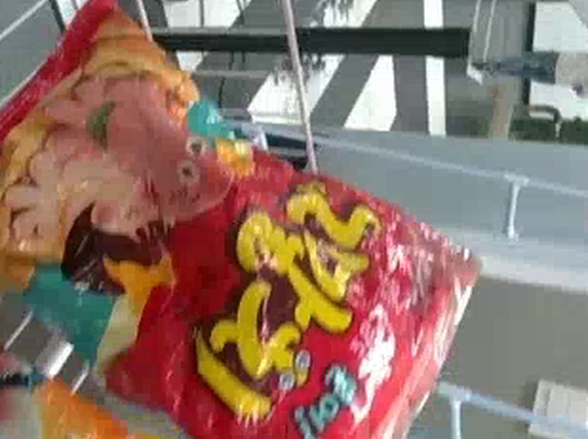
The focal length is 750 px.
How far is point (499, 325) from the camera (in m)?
1.616
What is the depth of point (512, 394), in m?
1.467
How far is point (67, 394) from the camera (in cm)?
22.6
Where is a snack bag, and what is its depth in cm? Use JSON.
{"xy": [250, 297], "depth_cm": 26.8}
